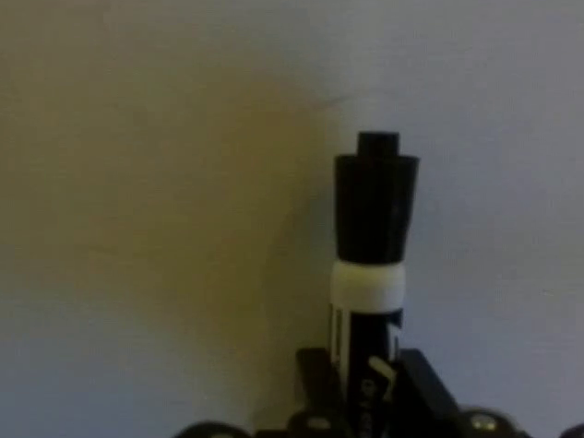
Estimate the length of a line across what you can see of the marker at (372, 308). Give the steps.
Real span: about 1.6 cm
Endpoints: (330, 304), (401, 311)
Span in the image = sqrt((401 - 330)^2 + (311 - 304)^2) = 71 px
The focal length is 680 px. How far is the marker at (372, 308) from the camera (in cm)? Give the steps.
Depth = focal length * real span / span in the image = 680 * 1.6 / 71 = 15.3 cm
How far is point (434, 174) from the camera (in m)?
0.17
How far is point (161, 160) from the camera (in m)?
0.16
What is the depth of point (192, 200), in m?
0.17
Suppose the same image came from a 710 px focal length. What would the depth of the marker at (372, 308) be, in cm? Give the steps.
Depth = focal length * real span / span in the image = 710 * 1.6 / 71 = 16.0 cm
